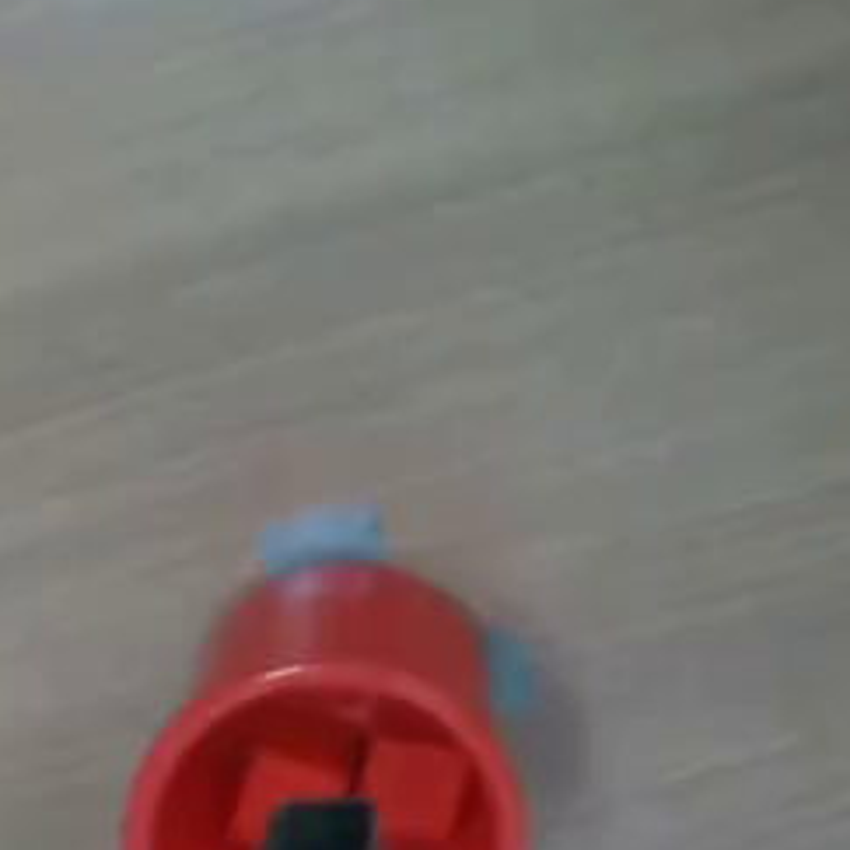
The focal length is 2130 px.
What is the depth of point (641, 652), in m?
0.58
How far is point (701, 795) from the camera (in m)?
0.59
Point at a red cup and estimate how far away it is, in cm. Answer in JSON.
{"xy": [348, 673], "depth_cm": 50.1}
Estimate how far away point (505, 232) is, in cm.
55.1
